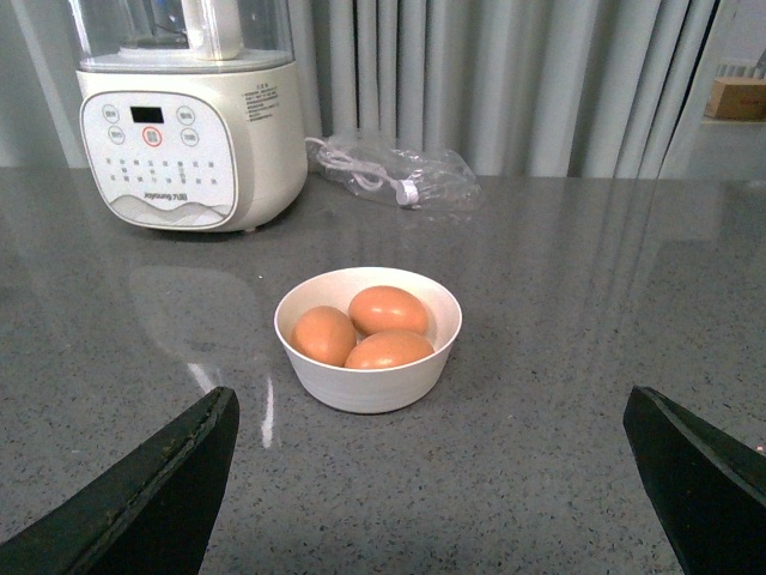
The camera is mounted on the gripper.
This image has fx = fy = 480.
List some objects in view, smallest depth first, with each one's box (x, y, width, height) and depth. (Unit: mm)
- white bowl: [274, 267, 188, 146]; 272 mm
- brown egg: [345, 329, 89, 40]; 276 mm
- brown egg: [290, 305, 67, 62]; 291 mm
- brown egg: [348, 285, 80, 50]; 321 mm
- white kitchen appliance: [69, 0, 239, 231]; 423 mm
- white power cord: [305, 138, 114, 68]; 614 mm
- clear plastic bag: [306, 131, 178, 80]; 624 mm

